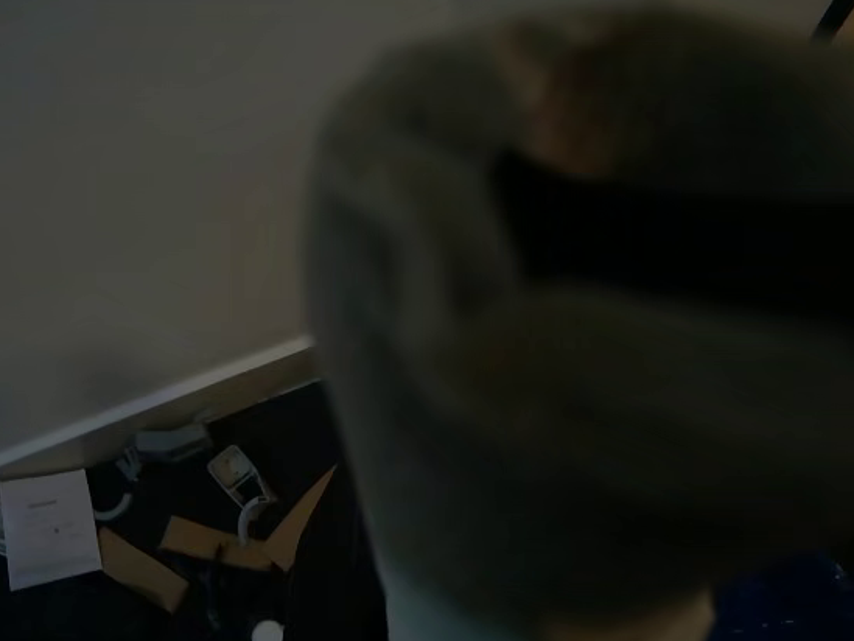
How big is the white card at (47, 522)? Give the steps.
Real span: about 11.3 cm
Edge pixels: (40, 477), (56, 579)
Span in the image = sqrt((56 - 40)^2 + (579 - 477)^2) = 103 px
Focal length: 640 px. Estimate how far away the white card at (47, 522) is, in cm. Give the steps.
Distance from the camera = focal length * real span / span in the image = 640 * 11.3 / 103 = 70.2 cm
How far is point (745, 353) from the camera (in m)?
0.07
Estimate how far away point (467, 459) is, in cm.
7.3
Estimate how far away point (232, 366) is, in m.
0.70
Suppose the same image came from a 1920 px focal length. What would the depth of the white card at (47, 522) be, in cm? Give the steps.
Distance from the camera = focal length * real span / span in the image = 1920 * 11.3 / 103 = 210.6 cm
